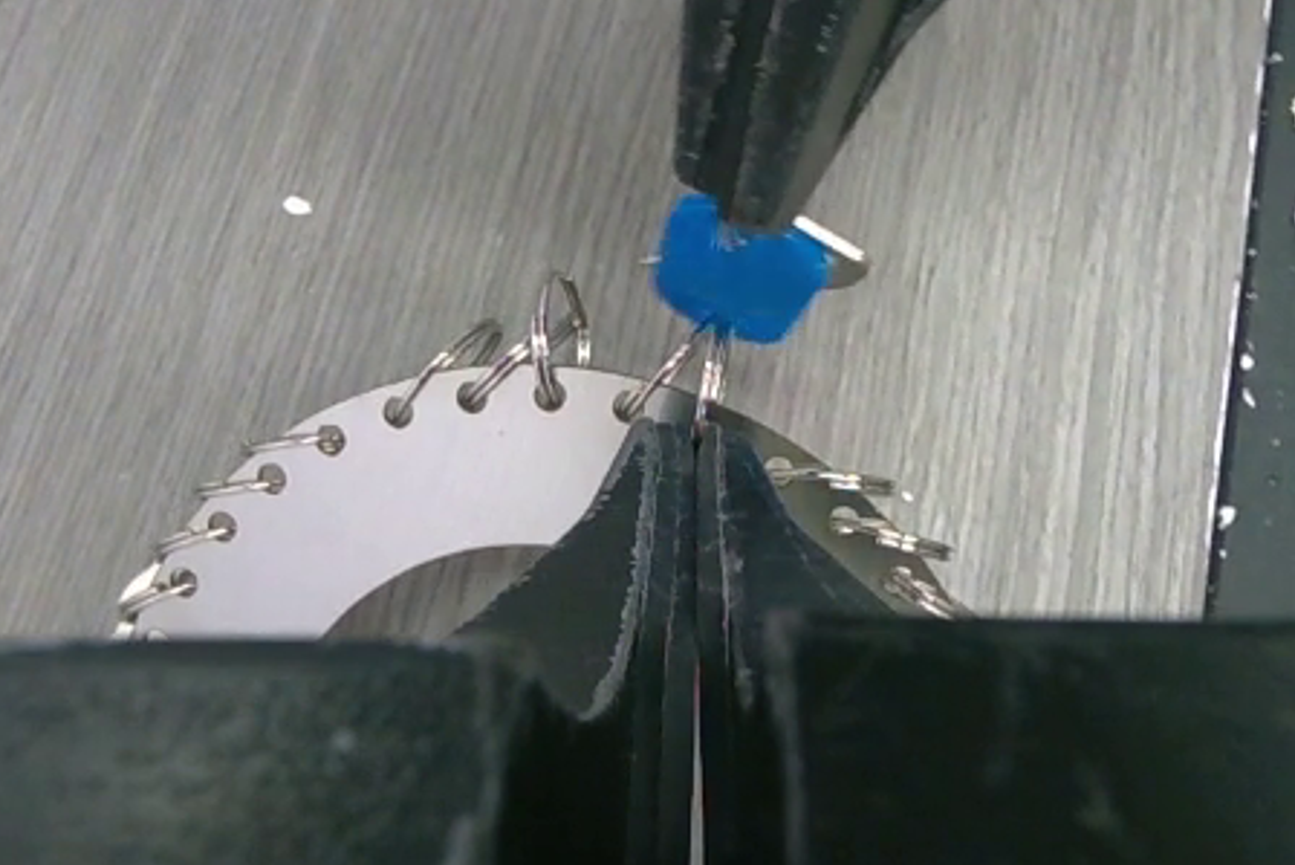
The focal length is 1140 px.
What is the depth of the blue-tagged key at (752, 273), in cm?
14.9
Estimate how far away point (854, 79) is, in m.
0.118
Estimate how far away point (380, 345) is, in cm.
22.2
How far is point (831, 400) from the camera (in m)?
0.220
